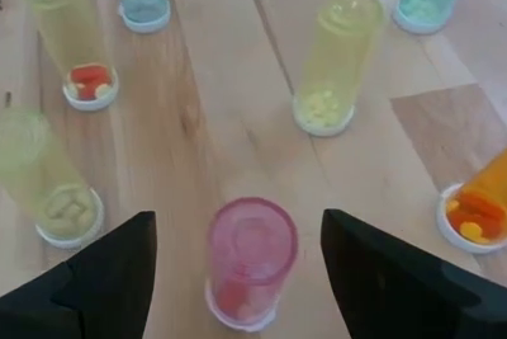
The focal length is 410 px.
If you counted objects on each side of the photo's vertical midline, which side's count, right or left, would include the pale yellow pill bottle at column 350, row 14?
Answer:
Right.
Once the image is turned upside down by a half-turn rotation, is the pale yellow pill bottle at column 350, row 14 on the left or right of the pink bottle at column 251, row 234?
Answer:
Left.
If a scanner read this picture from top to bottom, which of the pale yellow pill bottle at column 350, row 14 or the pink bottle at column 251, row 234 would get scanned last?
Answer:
The pink bottle.
